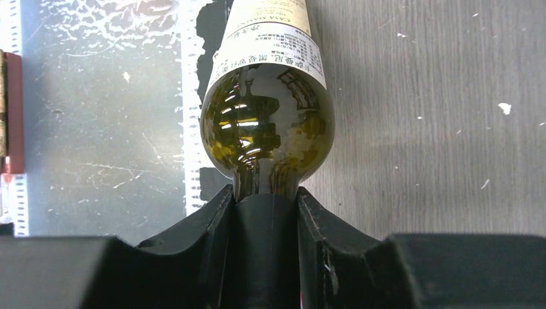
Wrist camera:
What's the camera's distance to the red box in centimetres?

I'd estimate 45.4 cm.

